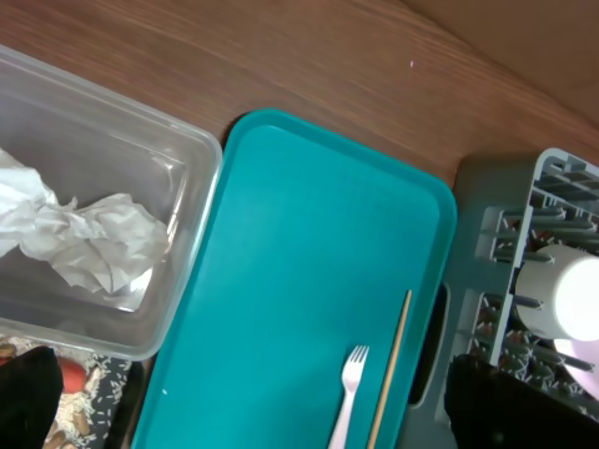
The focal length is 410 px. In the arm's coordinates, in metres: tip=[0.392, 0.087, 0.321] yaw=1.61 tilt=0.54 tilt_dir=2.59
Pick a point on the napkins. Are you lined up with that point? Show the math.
Napkins: at (41, 225)
Going straight down, the gripper lands at: (152, 258)
Offset right in the picture ≈ -0.091 m
Offset up in the picture ≈ 0.030 m
Picture right, in the arm's axes = (cos(yaw), sin(yaw)) = (cos(1.61), sin(1.61)) = (-0.039, 0.999)
Picture up, in the arm's axes = (-sin(yaw), cos(yaw)) = (-0.999, -0.039)
Move = offset right × picture right + offset up × picture up = -0.091 × (-0.039, 0.999) + 0.030 × (-0.999, -0.039) = (-0.026, -0.092) m
Target = tip + move = (0.392, 0.087) + (-0.026, -0.092) = (0.366, -0.005) m
Distance to move = √((-0.026)² + (-0.092)²) = 0.096 m
Lined up (within 0.02 m)? 0.096 ≥ 0.02, so no
